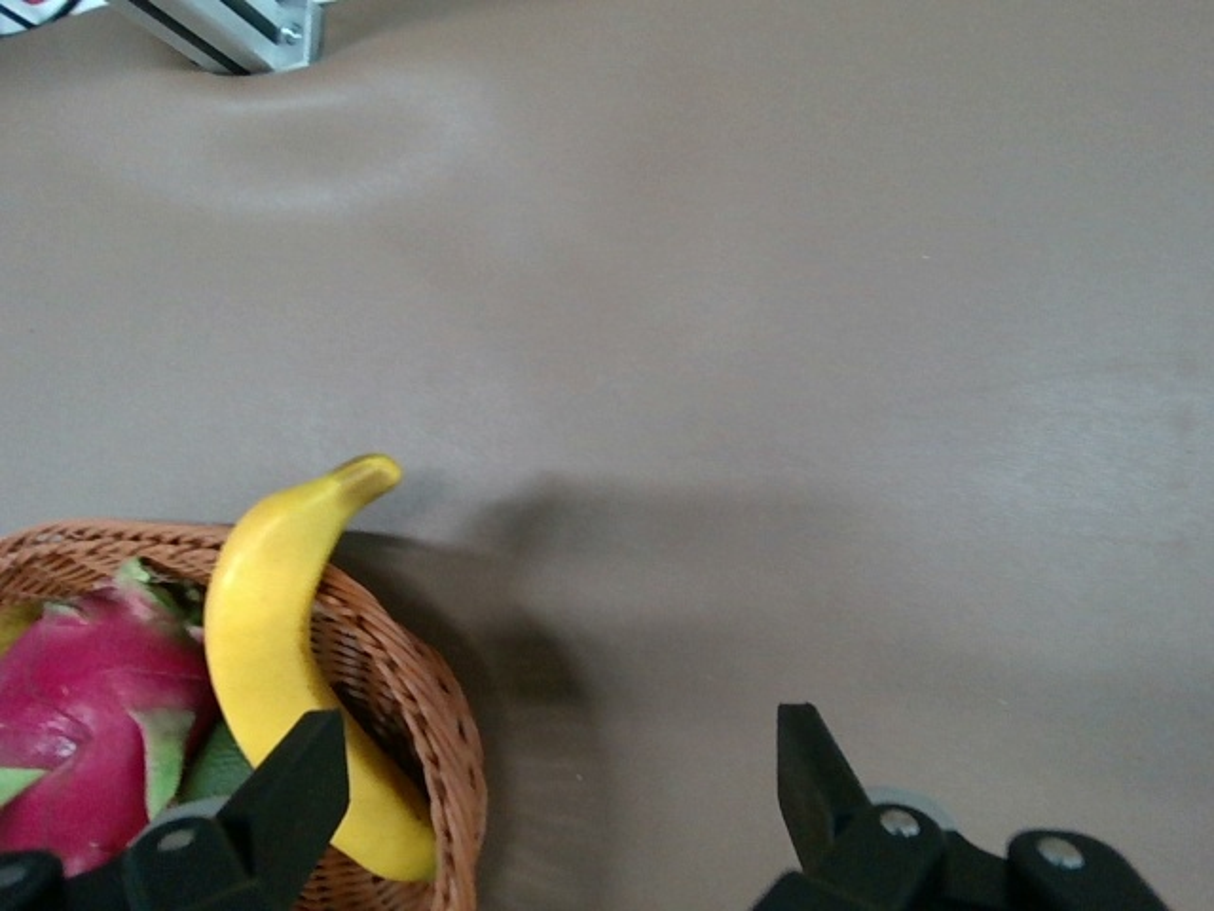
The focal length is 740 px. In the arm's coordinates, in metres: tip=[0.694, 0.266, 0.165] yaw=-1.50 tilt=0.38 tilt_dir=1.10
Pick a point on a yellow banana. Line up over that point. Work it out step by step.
Yellow banana: at (268, 678)
Going straight down, the gripper lands at: (706, 621)
Gap right in the picture ~ -0.147 m
Gap up in the picture ~ -0.013 m
Picture right, in the arm's axes = (cos(yaw), sin(yaw)) = (cos(-1.50), sin(-1.50)) = (0.071, -0.997)
Picture up, in the arm's axes = (-sin(yaw), cos(yaw)) = (0.997, 0.071)
Move = gap right * picture right + gap up * picture up = -0.147 * (0.071, -0.997) + (-0.013) * (0.997, 0.071) = (-0.023, 0.146) m
Target = tip + move = (0.694, 0.266) + (-0.023, 0.146) = (0.671, 0.412) m
Distance to move = sqrt((-0.023)**2 + 0.146**2) = 0.148 m
Lined up to begin with (within 0.02 m)? 0.148 >= 0.02, so no
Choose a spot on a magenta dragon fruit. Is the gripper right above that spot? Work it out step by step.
Magenta dragon fruit: at (107, 701)
Going straight down, the gripper lands at: (706, 621)
Gap right in the picture ~ -0.226 m
Gap up in the picture ~ -0.026 m
Picture right, in the arm's axes = (cos(yaw), sin(yaw)) = (cos(-1.50), sin(-1.50)) = (0.071, -0.997)
Picture up, in the arm's axes = (-sin(yaw), cos(yaw)) = (0.997, 0.071)
Move = gap right * picture right + gap up * picture up = -0.226 * (0.071, -0.997) + (-0.026) * (0.997, 0.071) = (-0.042, 0.223) m
Target = tip + move = (0.694, 0.266) + (-0.042, 0.223) = (0.652, 0.489) m
Distance to move = sqrt((-0.042)**2 + 0.223**2) = 0.227 m
Lined up (within 0.02 m)? 0.227 >= 0.02, so no
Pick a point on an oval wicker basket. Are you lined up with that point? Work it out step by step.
Oval wicker basket: at (399, 687)
Going straight down, the gripper lands at: (706, 621)
Gap right in the picture ~ -0.106 m
Gap up in the picture ~ -0.019 m
Picture right, in the arm's axes = (cos(yaw), sin(yaw)) = (cos(-1.50), sin(-1.50)) = (0.071, -0.997)
Picture up, in the arm's axes = (-sin(yaw), cos(yaw)) = (0.997, 0.071)
Move = gap right * picture right + gap up * picture up = -0.106 * (0.071, -0.997) + (-0.019) * (0.997, 0.071) = (-0.026, 0.104) m
Target = tip + move = (0.694, 0.266) + (-0.026, 0.104) = (0.668, 0.370) m
Distance to move = sqrt((-0.026)**2 + 0.104**2) = 0.107 m
Lined up (within 0.02 m)? 0.107 >= 0.02, so no
